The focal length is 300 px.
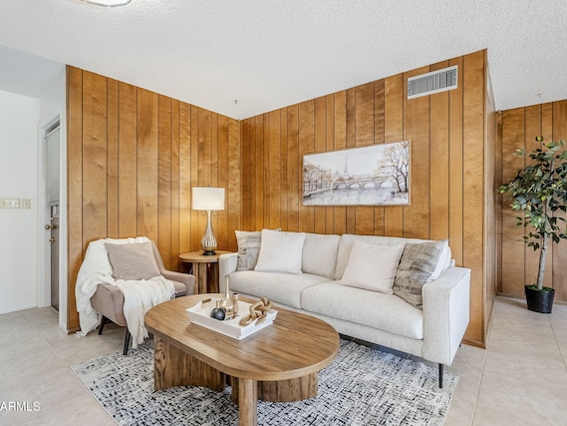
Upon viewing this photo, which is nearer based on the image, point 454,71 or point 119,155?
point 454,71

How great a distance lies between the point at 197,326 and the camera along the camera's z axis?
68.0 inches

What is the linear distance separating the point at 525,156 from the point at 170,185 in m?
4.37

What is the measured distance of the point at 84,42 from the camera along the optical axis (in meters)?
2.41

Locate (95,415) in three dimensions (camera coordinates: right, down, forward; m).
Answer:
(-1.01, 1.09, 1.64)

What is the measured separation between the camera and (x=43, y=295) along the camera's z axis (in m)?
3.48

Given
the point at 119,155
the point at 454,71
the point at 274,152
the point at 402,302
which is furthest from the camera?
the point at 274,152

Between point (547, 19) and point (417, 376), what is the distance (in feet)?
8.49

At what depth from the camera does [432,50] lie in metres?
2.47

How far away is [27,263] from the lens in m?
3.47

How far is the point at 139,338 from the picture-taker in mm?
2361

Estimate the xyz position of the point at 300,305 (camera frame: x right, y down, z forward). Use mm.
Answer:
(146, 787, 2563)

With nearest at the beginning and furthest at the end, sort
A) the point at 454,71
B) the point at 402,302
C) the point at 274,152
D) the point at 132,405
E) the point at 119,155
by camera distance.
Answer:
1. the point at 132,405
2. the point at 402,302
3. the point at 454,71
4. the point at 119,155
5. the point at 274,152

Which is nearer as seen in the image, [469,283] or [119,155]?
[469,283]

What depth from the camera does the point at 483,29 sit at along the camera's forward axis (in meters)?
2.17

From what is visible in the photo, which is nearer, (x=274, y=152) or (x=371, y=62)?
(x=371, y=62)

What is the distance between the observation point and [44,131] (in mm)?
3451

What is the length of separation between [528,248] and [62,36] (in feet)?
17.3

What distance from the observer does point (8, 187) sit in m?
3.35

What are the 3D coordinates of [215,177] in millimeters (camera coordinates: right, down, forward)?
(-906, -481, 4066)

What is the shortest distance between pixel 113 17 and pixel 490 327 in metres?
4.05

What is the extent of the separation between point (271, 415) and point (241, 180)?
3179 mm

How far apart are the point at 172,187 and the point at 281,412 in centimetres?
273
